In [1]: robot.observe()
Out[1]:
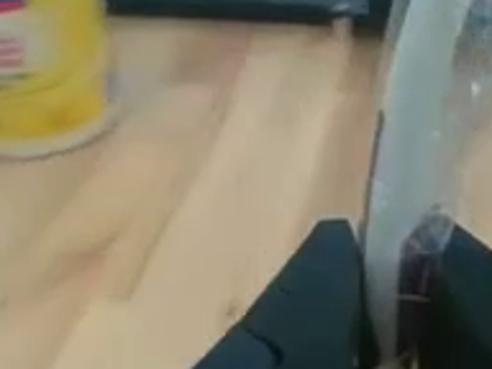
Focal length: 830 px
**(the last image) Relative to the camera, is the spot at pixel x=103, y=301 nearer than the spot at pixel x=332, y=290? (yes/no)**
no

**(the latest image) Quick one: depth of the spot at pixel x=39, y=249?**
47.1 cm

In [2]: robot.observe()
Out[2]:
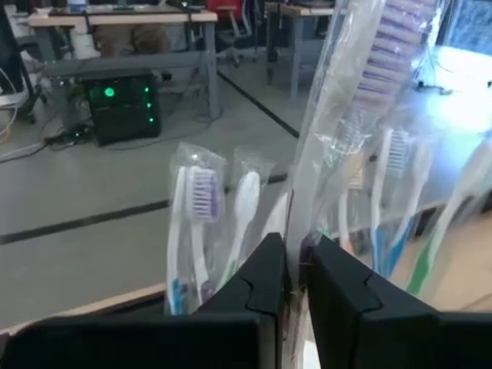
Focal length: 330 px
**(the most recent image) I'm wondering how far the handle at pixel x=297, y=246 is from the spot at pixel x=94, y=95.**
284.9 cm

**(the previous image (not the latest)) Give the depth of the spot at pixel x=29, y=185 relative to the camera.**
51.9 cm

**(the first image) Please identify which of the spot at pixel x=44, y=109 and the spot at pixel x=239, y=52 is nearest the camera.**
the spot at pixel x=44, y=109

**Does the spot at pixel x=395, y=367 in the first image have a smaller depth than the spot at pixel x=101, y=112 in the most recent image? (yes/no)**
yes

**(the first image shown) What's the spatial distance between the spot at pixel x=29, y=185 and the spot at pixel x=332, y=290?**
45.8 cm

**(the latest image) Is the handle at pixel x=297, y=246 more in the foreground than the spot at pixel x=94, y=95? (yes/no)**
yes

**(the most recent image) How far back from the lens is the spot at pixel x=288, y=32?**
370.7 cm

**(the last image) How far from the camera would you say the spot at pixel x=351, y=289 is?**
6.6 cm

